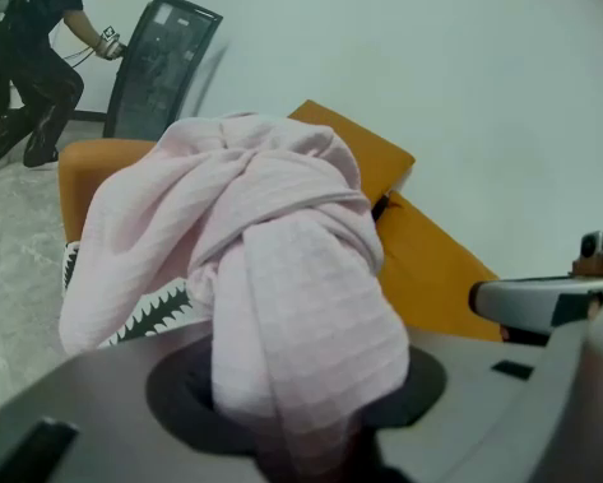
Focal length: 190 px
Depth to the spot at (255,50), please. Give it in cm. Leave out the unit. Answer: 63.9
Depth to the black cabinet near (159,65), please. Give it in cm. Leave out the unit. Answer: 59.0
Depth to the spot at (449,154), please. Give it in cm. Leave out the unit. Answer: 46.7
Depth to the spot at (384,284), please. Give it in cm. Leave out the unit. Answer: 37.1
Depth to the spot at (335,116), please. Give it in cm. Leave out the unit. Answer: 48.1
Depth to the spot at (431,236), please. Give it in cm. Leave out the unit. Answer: 39.5
